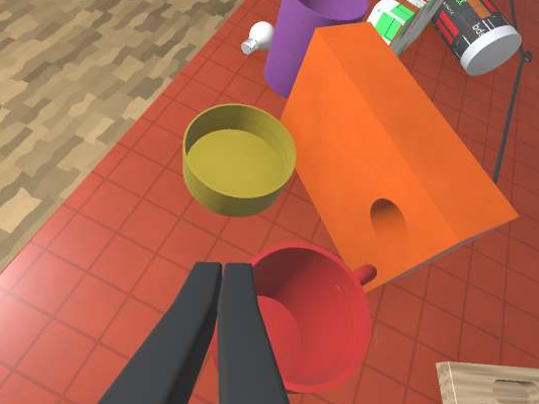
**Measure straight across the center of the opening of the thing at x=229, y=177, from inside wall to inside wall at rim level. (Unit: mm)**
93 mm

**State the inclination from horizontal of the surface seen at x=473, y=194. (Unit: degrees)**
0 deg

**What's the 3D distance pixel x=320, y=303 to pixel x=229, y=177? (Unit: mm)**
145 mm

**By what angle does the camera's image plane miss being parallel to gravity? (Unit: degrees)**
60 deg

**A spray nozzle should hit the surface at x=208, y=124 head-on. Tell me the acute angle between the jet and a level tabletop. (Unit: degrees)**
1 deg

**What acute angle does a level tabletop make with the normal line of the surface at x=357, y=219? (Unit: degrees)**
0 deg

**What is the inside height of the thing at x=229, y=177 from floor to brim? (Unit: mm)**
34 mm

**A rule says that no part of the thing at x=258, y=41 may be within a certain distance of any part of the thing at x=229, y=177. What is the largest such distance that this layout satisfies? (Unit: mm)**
99 mm

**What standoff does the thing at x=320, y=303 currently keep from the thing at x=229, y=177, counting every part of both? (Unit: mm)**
65 mm

